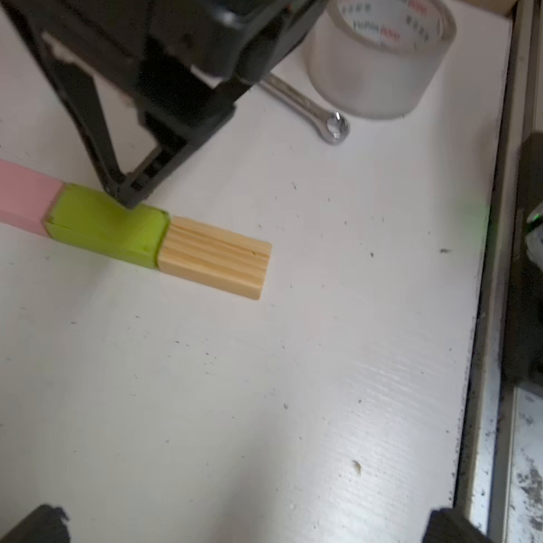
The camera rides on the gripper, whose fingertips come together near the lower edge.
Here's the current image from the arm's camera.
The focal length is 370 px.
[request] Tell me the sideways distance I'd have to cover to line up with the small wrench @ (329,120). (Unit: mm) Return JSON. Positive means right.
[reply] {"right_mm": 58}
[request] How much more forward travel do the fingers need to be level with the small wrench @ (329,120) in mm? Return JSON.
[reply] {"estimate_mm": 232}
